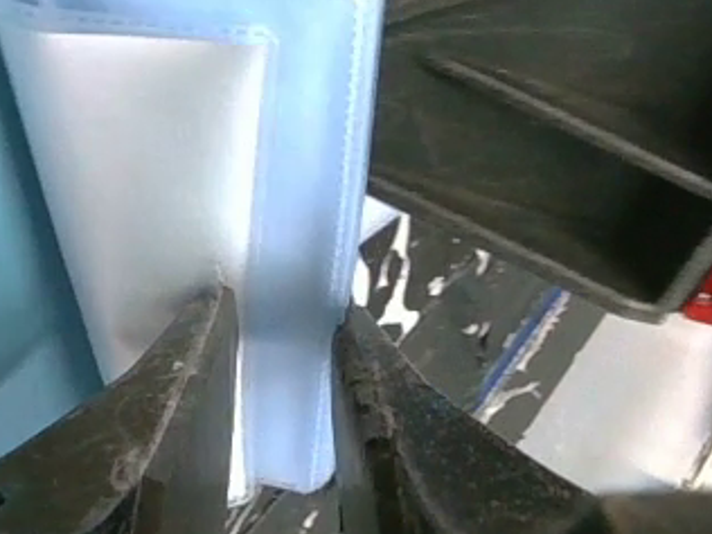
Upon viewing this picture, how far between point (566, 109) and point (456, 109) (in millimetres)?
16

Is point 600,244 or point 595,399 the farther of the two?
point 595,399

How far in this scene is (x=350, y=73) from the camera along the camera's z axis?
0.12 m

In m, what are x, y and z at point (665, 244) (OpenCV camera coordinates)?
(0.047, -0.004, 0.153)

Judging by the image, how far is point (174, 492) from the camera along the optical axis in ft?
0.30

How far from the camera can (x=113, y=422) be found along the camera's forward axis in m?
0.09

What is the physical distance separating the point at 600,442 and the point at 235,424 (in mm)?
380

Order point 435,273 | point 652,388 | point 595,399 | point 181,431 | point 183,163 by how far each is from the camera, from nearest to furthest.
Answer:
1. point 181,431
2. point 183,163
3. point 435,273
4. point 595,399
5. point 652,388

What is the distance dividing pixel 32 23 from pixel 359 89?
42 mm

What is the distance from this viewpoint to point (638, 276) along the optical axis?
155 millimetres

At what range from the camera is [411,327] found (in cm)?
27.7

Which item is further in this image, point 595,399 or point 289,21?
point 595,399

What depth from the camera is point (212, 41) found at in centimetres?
11.8

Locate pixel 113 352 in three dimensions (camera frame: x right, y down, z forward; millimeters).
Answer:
(-39, 14, 154)

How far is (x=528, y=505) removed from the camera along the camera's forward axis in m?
0.08

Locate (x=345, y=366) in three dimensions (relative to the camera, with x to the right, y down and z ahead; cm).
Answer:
(-0.1, 1.2, 12.1)

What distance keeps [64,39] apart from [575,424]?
0.38 meters

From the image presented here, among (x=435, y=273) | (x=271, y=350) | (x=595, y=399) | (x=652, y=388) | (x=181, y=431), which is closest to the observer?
(x=181, y=431)

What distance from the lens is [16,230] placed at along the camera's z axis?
14.3cm

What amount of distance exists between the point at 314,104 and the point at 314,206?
0.61 inches

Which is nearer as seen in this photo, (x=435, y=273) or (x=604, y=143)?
(x=604, y=143)

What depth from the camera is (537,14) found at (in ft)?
0.45

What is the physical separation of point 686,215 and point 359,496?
0.236 feet
